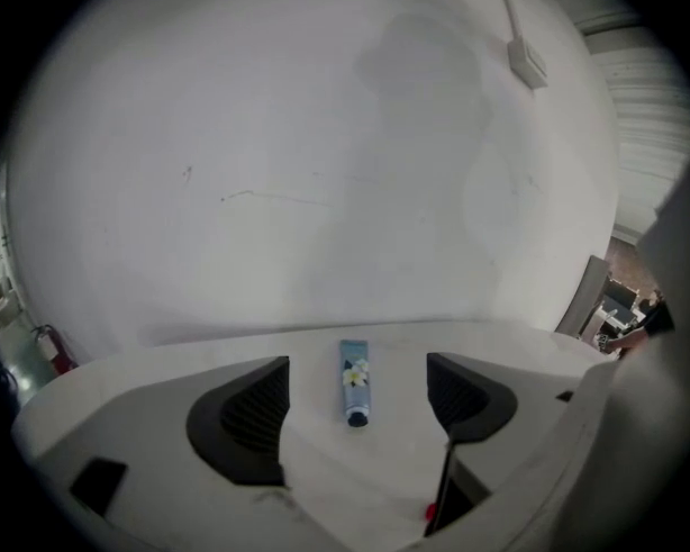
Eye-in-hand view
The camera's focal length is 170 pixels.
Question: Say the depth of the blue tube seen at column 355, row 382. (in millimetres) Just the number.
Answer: 151

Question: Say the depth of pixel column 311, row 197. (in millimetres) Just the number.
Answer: 182

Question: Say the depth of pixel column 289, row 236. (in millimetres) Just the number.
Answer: 194

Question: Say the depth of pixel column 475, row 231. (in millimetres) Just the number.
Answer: 228

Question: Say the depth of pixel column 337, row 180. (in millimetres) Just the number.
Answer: 180

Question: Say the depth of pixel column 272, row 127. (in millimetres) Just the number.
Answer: 144

